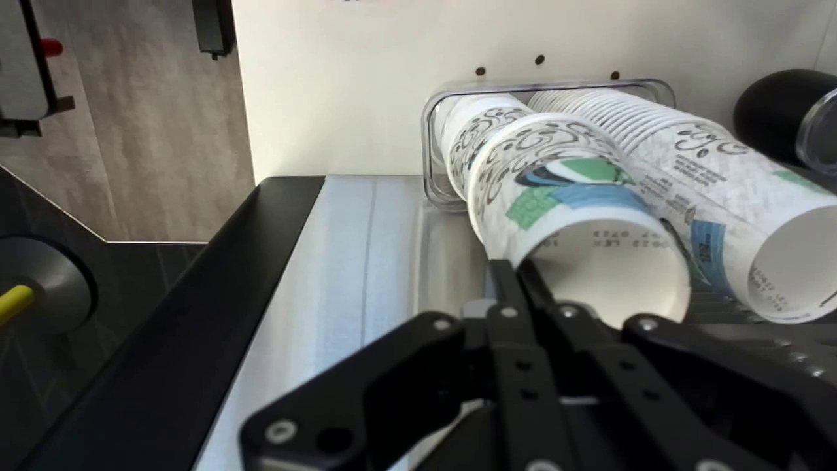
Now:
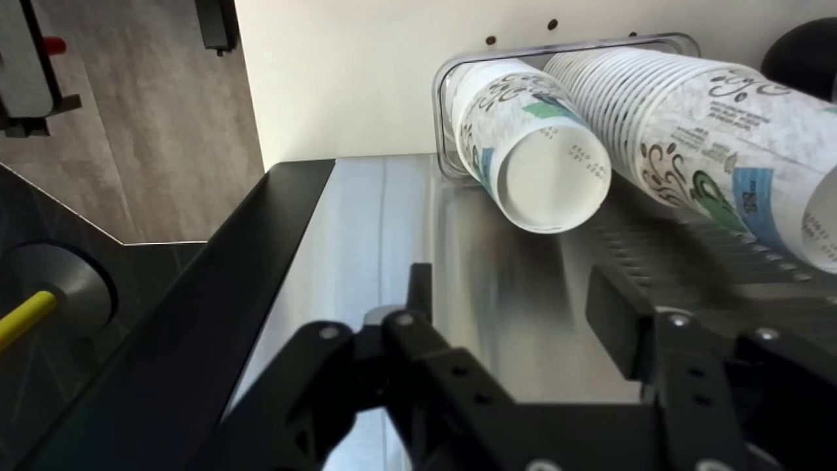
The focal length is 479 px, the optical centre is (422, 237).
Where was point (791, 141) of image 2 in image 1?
[742, 201]
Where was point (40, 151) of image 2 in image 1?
[27, 144]
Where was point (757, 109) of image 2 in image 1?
[716, 167]
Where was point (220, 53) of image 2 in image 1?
[214, 57]
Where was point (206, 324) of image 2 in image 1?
[194, 342]
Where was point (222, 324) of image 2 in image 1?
[208, 343]
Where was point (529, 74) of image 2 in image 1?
[515, 109]
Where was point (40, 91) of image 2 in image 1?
[35, 94]
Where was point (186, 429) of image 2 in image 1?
[172, 446]
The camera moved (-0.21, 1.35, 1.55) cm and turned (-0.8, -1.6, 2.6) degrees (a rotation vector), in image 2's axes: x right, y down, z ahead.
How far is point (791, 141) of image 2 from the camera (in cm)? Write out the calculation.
Same point in image 1: (742, 201)
Lens distortion: small
With the camera's turn undone = (742, 201) rotated by (0.8, 1.6, -2.6) degrees = (760, 178)
Shift in y = 178 - 141 = 37 px
Pixels from centre = 178 - 237 = -59 px
Depth = (focal length · move down - pixels from centre · move ahead) / shift = (479 · 1.35 - (-59) · 1.55) / 37 = (646.65 - (-91.45)) / 37 = 738.1 / 37 = 19.9 cm
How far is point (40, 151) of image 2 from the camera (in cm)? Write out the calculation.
Same point in image 1: (27, 144)
Lens distortion: small
With the camera's turn undone = (27, 144) rotated by (0.8, 1.6, -2.6) degrees = (44, 157)
Shift in y = 157 - 151 = 6 px, too small to triangulate
Depth by eye ≈ 143.7 cm
